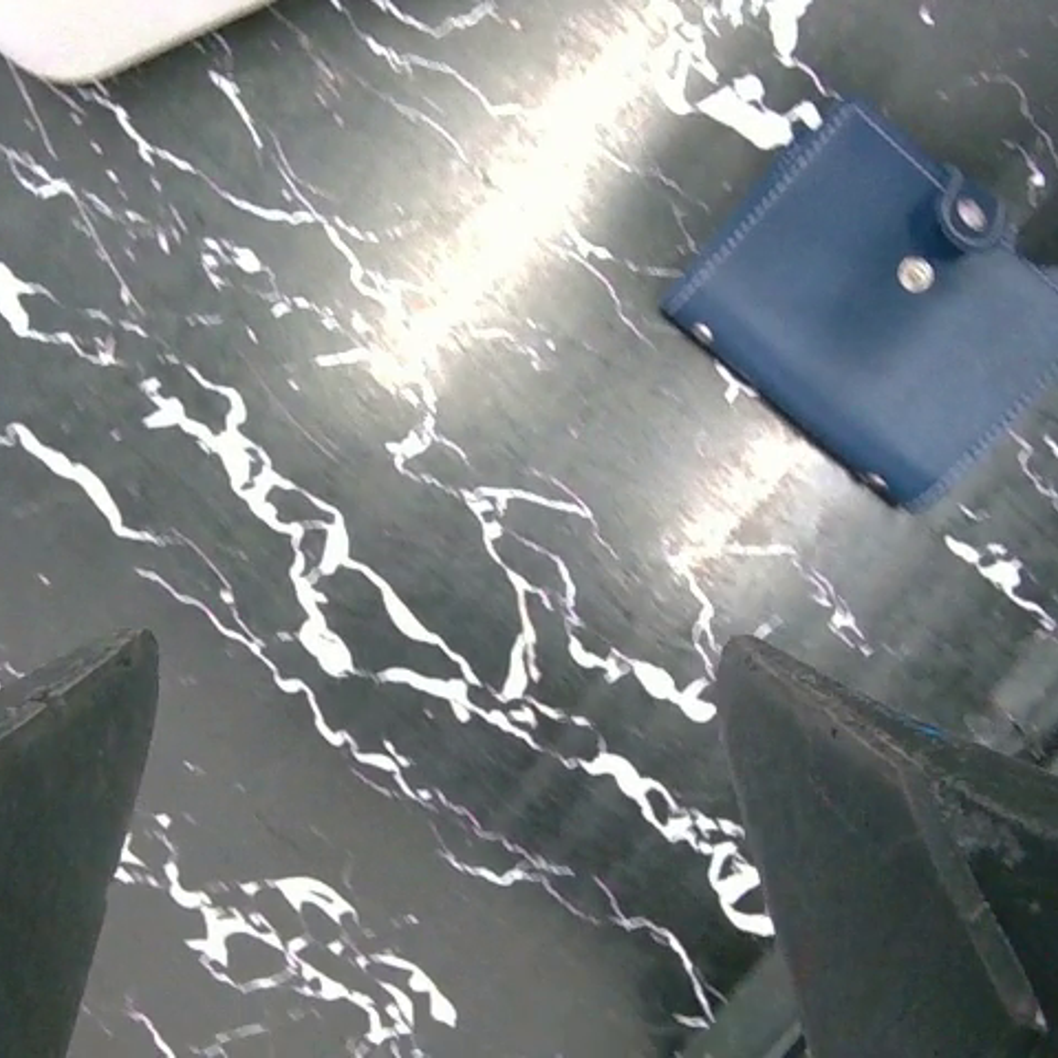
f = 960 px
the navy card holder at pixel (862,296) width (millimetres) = 104
